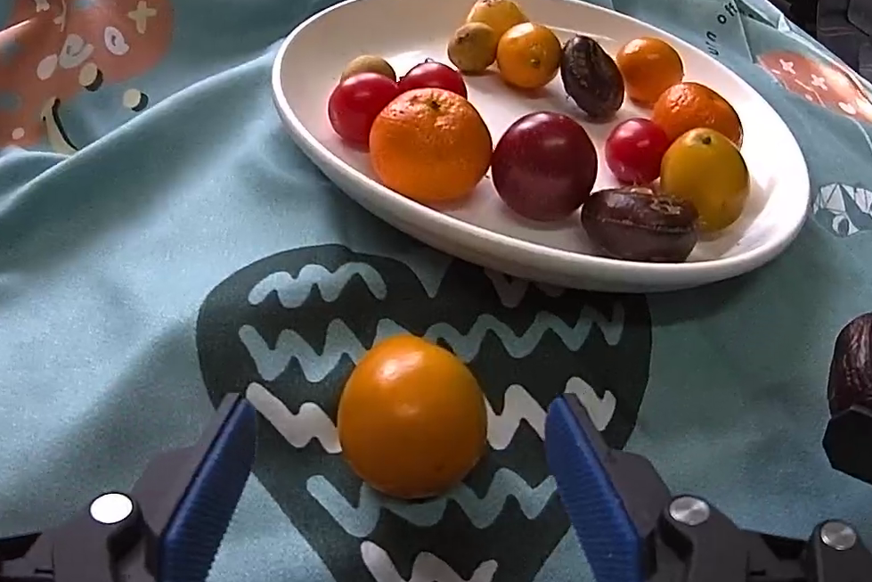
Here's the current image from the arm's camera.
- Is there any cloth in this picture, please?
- Yes, there is.
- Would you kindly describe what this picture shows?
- A gripper with blue-padded fingers is positioned around a round orange fruit on a patterned teal cloth, with a white plate of assorted small fruits and dark brown objects behind it.
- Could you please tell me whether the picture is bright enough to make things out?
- Yes, the scene is lit well enough to see the objects clearly.
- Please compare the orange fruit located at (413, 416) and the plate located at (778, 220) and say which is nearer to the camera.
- It's the orange fruit.
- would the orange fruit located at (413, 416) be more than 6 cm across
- no
